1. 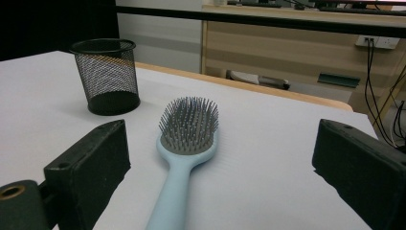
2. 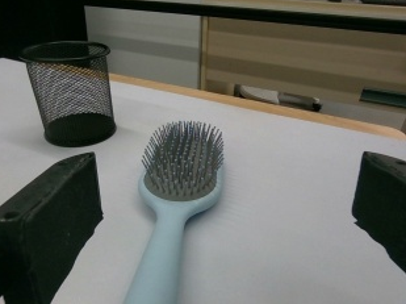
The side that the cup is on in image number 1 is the left.
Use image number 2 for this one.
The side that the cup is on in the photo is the left.
